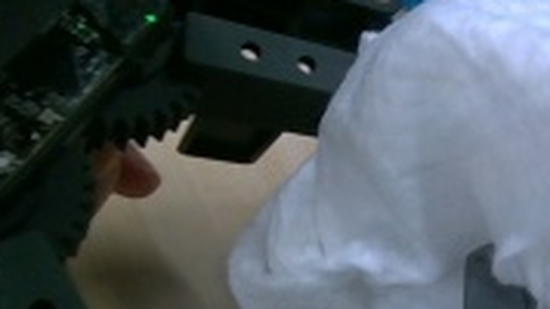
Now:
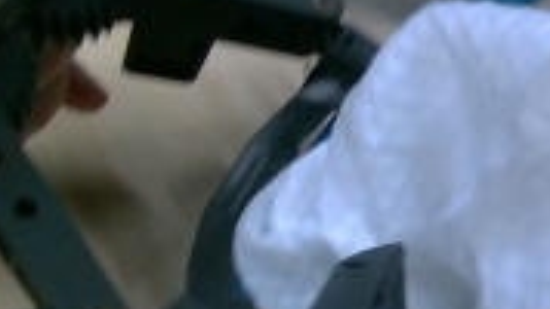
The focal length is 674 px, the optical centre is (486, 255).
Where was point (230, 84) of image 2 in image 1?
[287, 154]
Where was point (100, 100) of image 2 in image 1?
[152, 184]
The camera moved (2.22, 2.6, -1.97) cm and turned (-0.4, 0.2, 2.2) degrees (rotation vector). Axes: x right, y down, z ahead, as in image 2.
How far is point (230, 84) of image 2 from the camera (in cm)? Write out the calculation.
Same point in image 1: (287, 154)
Lens distortion: small
With the camera's turn undone = (287, 154) rotated by (0.4, -0.2, -2.2) degrees = (280, 157)
Shift in y = 157 - 84 = 73 px
Pixels from centre = 157 - 255 = -98 px
Depth = (focal length · move down - pixels from centre · move ahead) / shift = (674 · 2.6 - (-98) · (-1.97)) / 73 = (1752.4 - 193.06) / 73 = 1559.34 / 73 = 21.4 cm
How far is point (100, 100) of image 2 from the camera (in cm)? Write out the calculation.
Same point in image 1: (152, 184)
Lens distortion: small
With the camera's turn undone = (152, 184) rotated by (0.4, -0.2, -2.2) degrees = (146, 192)
Shift in y = 192 - 100 = 92 px
Pixels from centre = 192 - 255 = -63 px
Depth = (focal length · move down - pixels from centre · move ahead) / shift = (674 · 2.6 - (-63) · (-1.97)) / 92 = (1752.4 - 124.11) / 92 = 1628.29 / 92 = 17.7 cm
